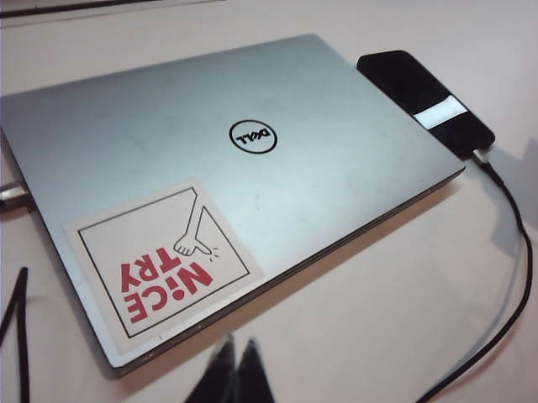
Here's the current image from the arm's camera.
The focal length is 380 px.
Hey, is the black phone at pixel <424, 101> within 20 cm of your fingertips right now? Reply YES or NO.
NO.
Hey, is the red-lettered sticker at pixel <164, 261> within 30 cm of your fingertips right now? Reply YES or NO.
YES.
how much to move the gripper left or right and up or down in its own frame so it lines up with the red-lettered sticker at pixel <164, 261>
6.0 cm left and 6.4 cm down.
